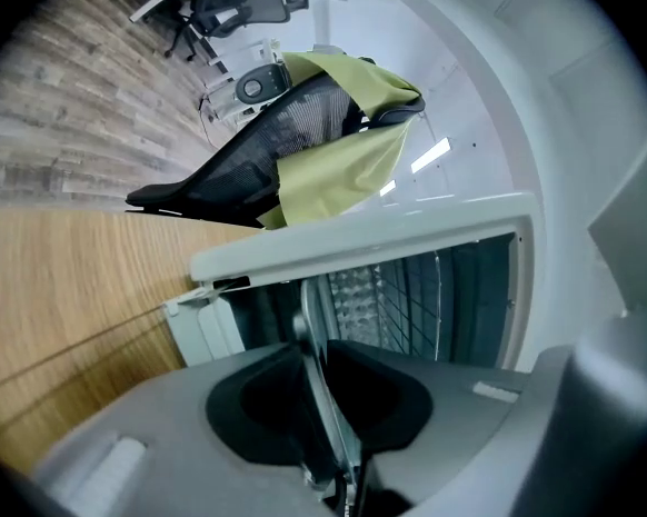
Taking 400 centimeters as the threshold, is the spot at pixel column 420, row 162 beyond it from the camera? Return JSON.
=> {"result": false}
